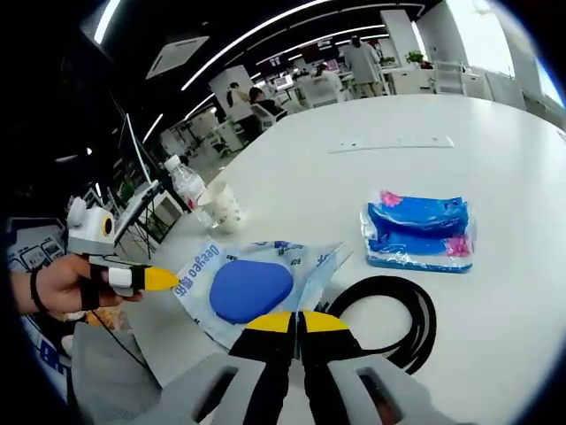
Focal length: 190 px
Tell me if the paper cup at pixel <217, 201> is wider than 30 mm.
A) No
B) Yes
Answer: B
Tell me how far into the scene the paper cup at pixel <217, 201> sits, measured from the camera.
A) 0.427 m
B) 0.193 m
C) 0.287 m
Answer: C
